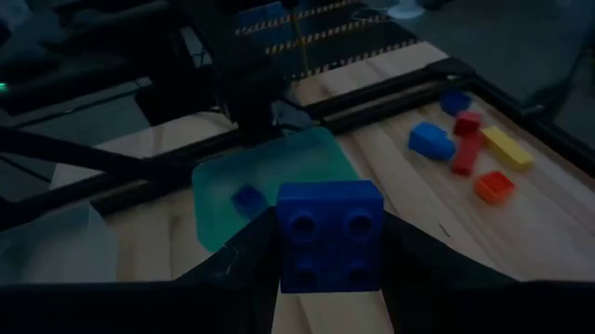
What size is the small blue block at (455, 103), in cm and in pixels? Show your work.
Real size: about 4.4 cm
Opposite edges: (440, 96), (466, 109)
Size in pixels = sqrt((466 - 440)^2 + (109 - 96)^2) = 29 px
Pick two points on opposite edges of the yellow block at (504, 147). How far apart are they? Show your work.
Real size: about 7.6 cm
Opposite edges: (483, 129), (528, 168)
Size in pixels = sqrt((528 - 483)^2 + (168 - 129)^2) = 60 px
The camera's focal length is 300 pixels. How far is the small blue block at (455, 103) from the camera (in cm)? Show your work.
Distance = focal length * real size / size in pixels = 300 * 4.4 / 29 = 45.5 cm
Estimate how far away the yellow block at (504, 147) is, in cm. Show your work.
Distance = focal length * real size / size in pixels = 300 * 7.6 / 60 = 38.0 cm
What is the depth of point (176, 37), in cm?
66.7
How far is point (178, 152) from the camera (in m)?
0.477
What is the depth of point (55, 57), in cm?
67.4
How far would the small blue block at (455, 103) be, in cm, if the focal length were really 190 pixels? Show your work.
Distance = focal length * real size / size in pixels = 190 * 4.4 / 29 = 28.8 cm
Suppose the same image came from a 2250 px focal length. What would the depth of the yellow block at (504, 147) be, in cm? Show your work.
Distance = focal length * real size / size in pixels = 2250 * 7.6 / 60 = 285.0 cm
